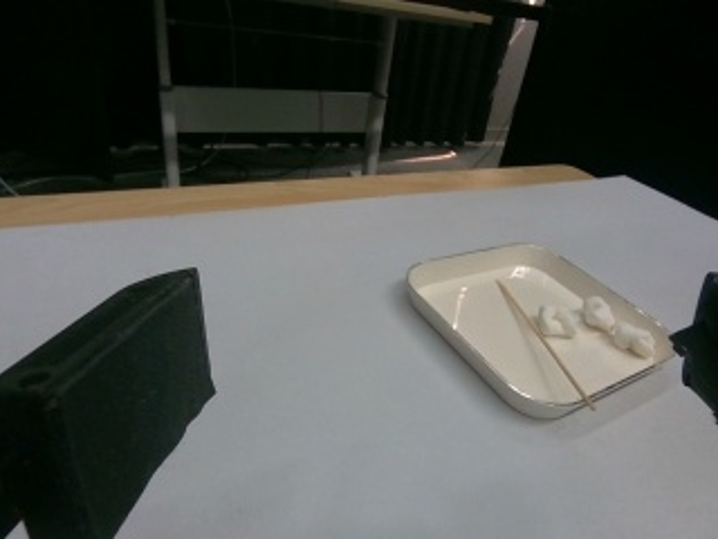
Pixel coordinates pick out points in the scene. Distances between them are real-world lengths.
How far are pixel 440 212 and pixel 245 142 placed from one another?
1.766 meters

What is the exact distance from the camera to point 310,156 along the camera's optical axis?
84.93 inches

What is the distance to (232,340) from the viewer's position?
11.42 inches

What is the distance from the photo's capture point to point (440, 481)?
224 mm

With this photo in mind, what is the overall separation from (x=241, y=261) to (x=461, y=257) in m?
0.164

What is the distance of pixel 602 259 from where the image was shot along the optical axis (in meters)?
0.439

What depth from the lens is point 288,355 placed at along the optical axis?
0.933 ft

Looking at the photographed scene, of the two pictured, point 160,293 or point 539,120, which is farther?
point 539,120

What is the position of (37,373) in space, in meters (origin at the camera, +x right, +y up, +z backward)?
(-0.038, -0.012, -0.060)

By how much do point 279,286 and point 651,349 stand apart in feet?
0.847

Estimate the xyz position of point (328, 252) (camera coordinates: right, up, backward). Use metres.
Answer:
(-0.023, 0.013, -0.387)

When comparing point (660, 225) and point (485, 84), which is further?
point (485, 84)

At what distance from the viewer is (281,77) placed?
174.2cm

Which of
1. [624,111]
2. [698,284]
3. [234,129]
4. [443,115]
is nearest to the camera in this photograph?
[698,284]

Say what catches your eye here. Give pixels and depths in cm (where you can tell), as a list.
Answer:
- tray (452, 306)
- skewer (546, 342): 32.1 cm

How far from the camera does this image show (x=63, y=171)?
160.6 centimetres

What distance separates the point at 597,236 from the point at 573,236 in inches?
1.24

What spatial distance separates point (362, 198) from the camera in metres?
0.480
